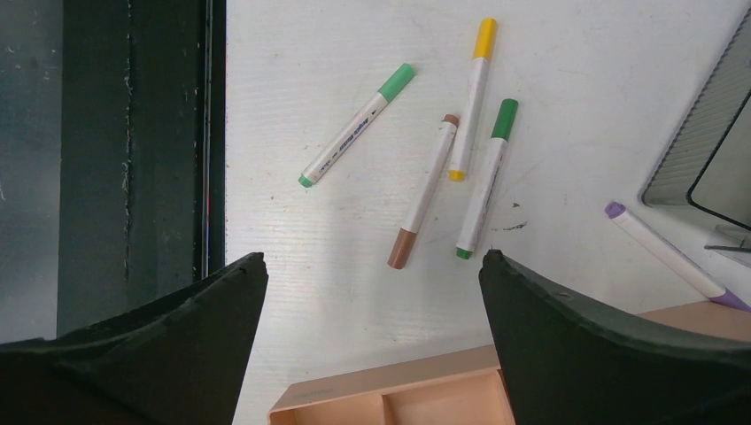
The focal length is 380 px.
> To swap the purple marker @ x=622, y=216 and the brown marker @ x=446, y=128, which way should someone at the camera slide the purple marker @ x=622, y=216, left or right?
left
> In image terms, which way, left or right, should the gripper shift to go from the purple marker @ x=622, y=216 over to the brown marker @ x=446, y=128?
left
